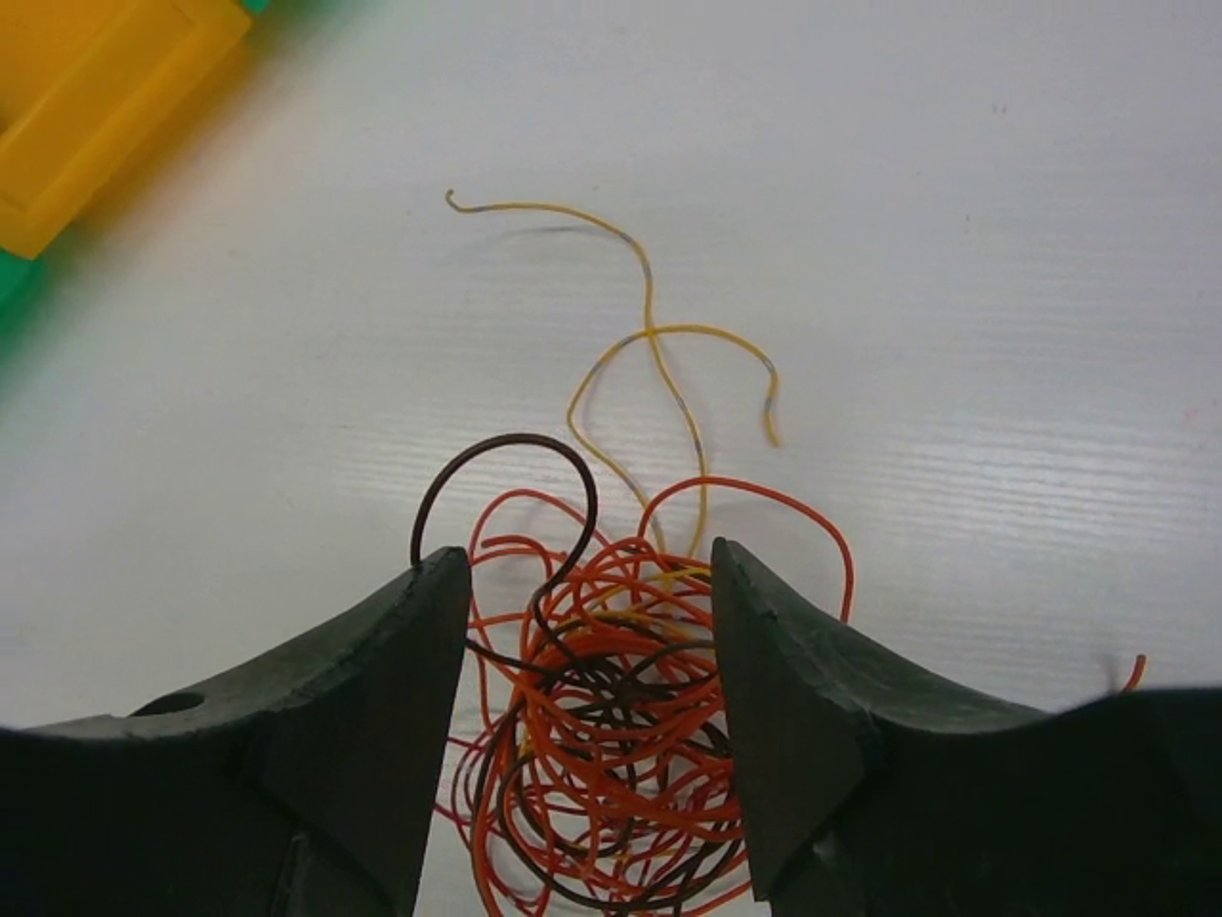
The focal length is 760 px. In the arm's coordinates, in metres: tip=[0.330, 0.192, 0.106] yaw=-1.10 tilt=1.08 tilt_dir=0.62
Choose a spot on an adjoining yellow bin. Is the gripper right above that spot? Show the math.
Adjoining yellow bin: at (96, 71)
Going straight down, the gripper lands at: (652, 573)
Gap right in the picture: about -0.179 m
Gap up in the picture: about 0.167 m
Picture right, in the arm's axes = (cos(yaw), sin(yaw)) = (cos(-1.10), sin(-1.10)) = (0.454, -0.891)
Picture up, in the arm's axes = (-sin(yaw), cos(yaw)) = (0.891, 0.454)
Move = gap right * picture right + gap up * picture up = -0.179 * (0.454, -0.891) + 0.167 * (0.891, 0.454) = (0.068, 0.235) m
Goal = tip + move = (0.330, 0.192) + (0.068, 0.235) = (0.398, 0.427) m
Length of the move = sqrt(0.068^2 + 0.235^2) = 0.245 m
Lined up (within 0.02 m)? 0.245 >= 0.02, so no
